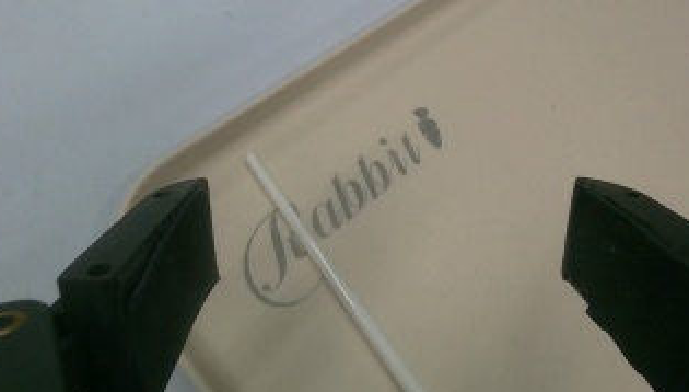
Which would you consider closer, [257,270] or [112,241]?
[112,241]

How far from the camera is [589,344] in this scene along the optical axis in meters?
0.168

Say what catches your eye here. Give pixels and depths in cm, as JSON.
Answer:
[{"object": "stick", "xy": [340, 277], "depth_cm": 16.6}, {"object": "tray", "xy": [589, 55], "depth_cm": 23.0}]

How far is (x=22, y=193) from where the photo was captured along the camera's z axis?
0.168m

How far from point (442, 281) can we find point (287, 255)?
5.6cm

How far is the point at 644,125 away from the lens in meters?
0.215

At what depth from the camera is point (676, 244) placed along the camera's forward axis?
73 mm

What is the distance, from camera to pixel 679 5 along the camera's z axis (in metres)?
0.256

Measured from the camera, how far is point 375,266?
0.170m

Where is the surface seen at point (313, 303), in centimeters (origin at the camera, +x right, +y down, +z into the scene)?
(-1.0, 3.6, 16.1)

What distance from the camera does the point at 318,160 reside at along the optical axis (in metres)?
0.185

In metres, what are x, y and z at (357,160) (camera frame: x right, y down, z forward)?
(0.005, -0.014, 0.187)

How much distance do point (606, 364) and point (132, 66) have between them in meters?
0.215

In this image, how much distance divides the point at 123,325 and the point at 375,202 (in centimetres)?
12.2

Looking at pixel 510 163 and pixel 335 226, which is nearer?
pixel 335 226

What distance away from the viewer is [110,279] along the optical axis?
6.6 cm

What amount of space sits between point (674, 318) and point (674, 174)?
166mm
